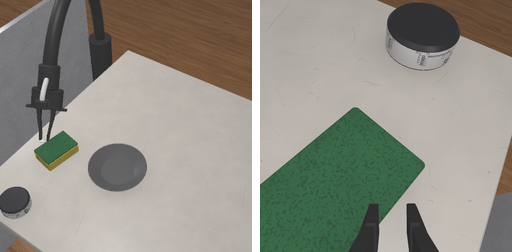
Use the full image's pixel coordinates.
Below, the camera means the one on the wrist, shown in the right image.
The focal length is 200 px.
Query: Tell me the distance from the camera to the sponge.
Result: 12.8 cm
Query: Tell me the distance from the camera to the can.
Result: 21.1 cm
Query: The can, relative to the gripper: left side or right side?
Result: right
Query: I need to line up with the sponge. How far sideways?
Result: left by 3.8 cm
